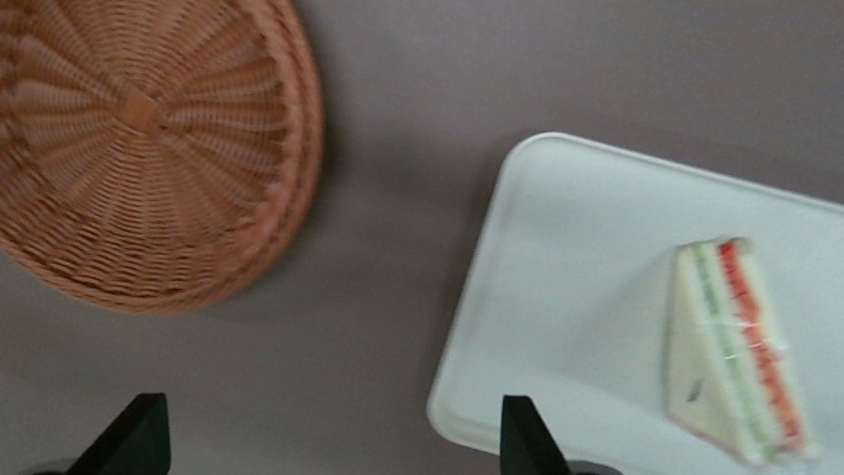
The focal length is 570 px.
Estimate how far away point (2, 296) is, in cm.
50.2
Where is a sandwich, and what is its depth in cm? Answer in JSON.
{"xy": [732, 353], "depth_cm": 36.4}
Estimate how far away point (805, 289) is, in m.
0.407
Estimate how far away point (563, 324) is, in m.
0.438
